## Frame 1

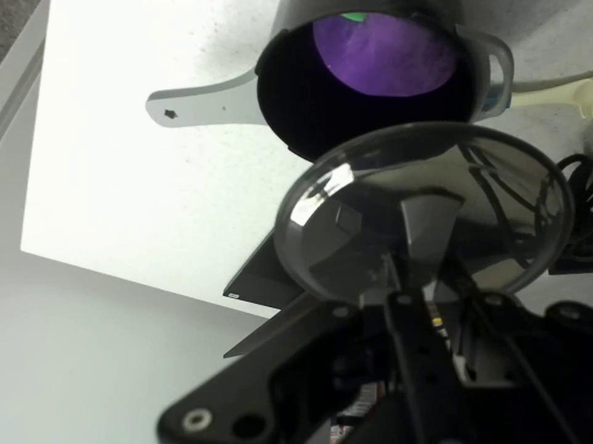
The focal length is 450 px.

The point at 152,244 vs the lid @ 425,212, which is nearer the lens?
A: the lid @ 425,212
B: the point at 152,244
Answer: A
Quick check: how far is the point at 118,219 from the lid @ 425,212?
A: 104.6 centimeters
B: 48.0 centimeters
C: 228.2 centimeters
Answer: B
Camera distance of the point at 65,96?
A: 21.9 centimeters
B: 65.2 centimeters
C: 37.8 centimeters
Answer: C
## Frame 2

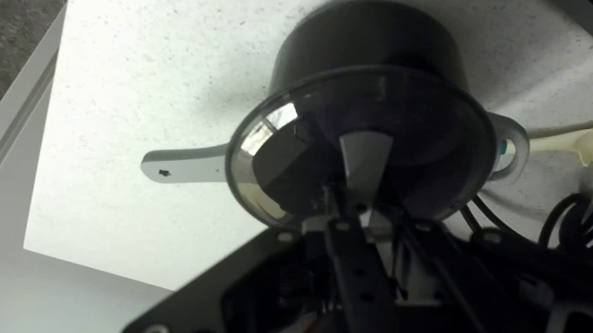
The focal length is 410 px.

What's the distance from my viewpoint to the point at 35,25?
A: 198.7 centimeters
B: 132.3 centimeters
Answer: B
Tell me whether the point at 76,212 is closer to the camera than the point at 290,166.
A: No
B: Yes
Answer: A
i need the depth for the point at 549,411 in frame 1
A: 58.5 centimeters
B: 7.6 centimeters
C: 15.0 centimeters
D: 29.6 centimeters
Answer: B
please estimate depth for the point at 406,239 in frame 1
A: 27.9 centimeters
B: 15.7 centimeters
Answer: B
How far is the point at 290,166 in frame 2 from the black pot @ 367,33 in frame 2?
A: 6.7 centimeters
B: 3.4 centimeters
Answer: A
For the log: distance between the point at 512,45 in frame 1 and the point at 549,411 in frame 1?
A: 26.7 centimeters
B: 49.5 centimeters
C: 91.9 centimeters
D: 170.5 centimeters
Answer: A
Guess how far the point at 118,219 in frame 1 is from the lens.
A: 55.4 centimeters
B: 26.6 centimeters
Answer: A
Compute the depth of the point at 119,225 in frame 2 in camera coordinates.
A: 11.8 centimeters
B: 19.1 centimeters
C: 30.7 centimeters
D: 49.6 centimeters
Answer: D
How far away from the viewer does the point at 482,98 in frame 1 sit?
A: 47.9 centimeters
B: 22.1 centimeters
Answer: B
